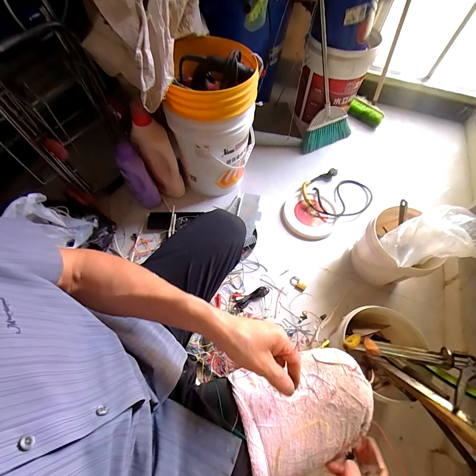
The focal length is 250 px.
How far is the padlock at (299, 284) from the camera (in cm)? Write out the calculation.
Edge pixels: (290, 278), (304, 290)
Real size ≈ 6.5 cm
Apparent size = √((304 − 290)² + (290 − 278)²) = 18 px
Distance from the camera = focal length × real size / apparent size = 250 × 6.5 / 18 = 90.3 cm
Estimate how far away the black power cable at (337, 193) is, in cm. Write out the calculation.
Edge pixels: (301, 192), (371, 192)
Real size ≈ 30.6 cm
Apparent size = 371 − 301 = 70 px
Distance from the camera = focal length × real size / apparent size = 250 × 30.6 / 70 = 109.3 cm
